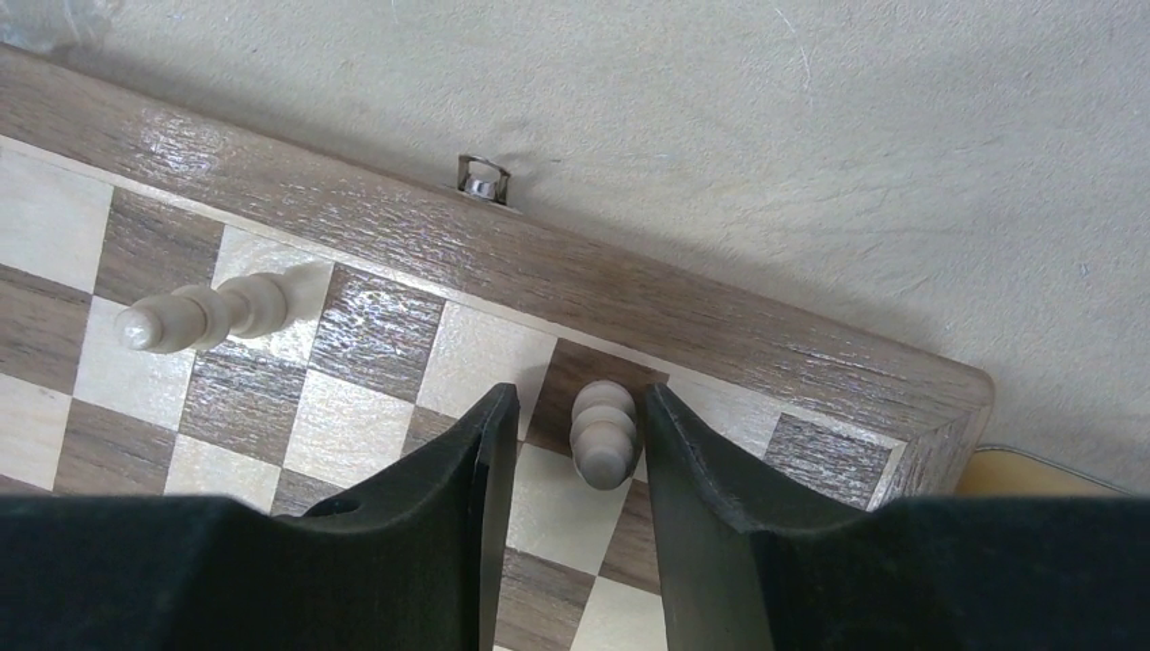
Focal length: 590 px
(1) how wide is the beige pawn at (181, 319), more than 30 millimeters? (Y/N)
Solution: N
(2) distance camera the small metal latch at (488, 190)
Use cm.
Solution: 15.8 centimeters
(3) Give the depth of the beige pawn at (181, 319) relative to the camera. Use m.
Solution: 0.120 meters
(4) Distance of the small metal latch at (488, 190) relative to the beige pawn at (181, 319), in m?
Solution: 0.077 meters
